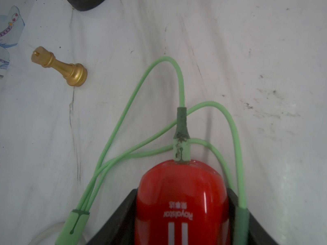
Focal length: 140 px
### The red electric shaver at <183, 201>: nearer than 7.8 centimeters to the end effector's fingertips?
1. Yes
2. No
1. Yes

